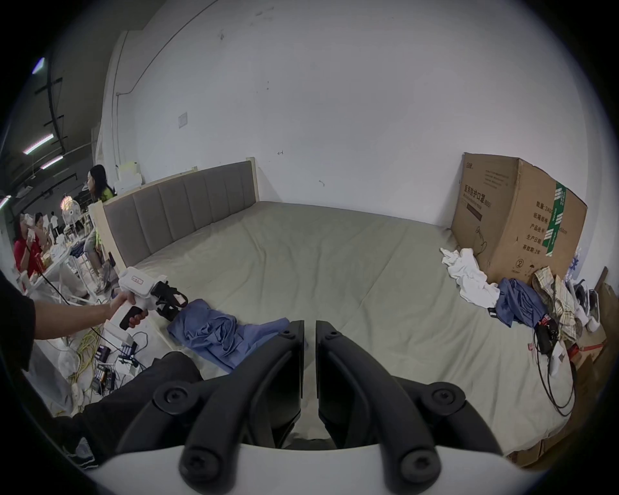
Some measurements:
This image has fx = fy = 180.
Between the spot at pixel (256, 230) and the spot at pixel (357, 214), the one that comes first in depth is the spot at pixel (256, 230).
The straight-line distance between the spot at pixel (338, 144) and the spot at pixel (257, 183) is 77 cm.
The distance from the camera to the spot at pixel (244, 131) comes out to 129 cm.
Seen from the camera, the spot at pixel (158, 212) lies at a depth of 76 cm.
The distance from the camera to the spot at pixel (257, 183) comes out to 148 cm.
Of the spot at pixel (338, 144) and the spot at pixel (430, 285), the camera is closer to the spot at pixel (430, 285).
